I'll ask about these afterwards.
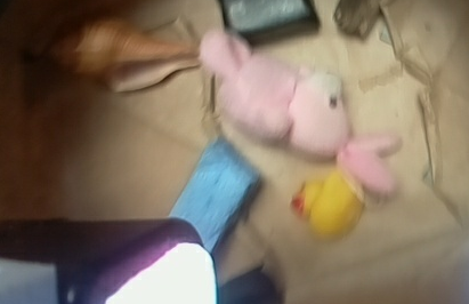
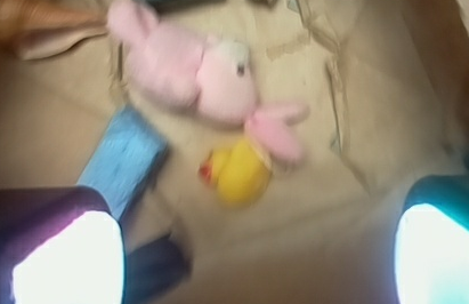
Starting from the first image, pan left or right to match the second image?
Right.

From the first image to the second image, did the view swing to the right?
Yes.

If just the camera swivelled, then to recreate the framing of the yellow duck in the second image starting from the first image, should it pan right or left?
Right.

